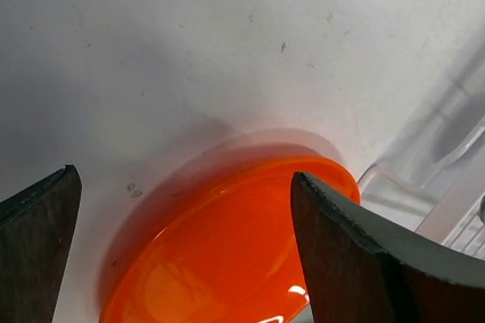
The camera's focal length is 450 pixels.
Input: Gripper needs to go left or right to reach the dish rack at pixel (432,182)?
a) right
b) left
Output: a
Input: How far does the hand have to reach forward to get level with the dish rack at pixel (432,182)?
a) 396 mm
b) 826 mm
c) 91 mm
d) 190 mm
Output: c
